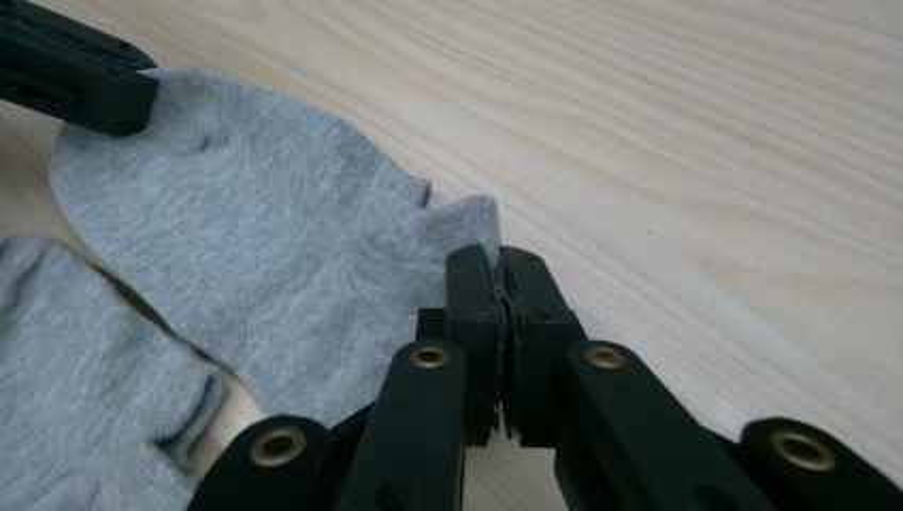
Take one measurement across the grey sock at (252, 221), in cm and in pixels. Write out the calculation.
True size: about 7.4 cm
Opposite edges: (168, 321), (339, 120)
Size in pixels = sqrt((339 - 168)^2 + (321 - 120)^2) = 264 px
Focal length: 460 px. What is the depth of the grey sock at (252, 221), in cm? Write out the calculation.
Depth = focal length * true size / size in pixels = 460 * 7.4 / 264 = 12.9 cm
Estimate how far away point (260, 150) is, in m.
0.152
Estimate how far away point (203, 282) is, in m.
0.125
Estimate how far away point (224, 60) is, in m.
0.194
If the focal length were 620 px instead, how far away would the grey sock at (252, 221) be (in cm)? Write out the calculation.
Depth = focal length * true size / size in pixels = 620 * 7.4 / 264 = 17.4 cm
